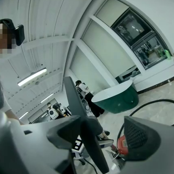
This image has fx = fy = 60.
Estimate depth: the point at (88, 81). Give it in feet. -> 8.7 ft
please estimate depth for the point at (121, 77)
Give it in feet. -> 6.2 ft
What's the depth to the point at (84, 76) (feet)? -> 8.7 ft
